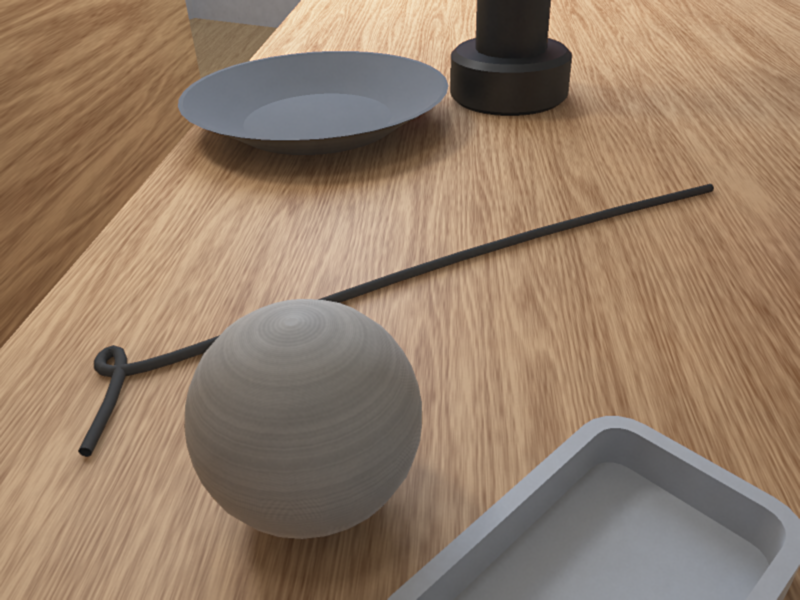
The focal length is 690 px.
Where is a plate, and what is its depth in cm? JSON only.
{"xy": [313, 100], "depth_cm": 50.7}
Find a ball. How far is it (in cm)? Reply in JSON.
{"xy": [303, 418], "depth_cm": 16.6}
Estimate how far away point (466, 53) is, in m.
0.48
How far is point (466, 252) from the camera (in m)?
0.33
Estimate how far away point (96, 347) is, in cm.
28.2
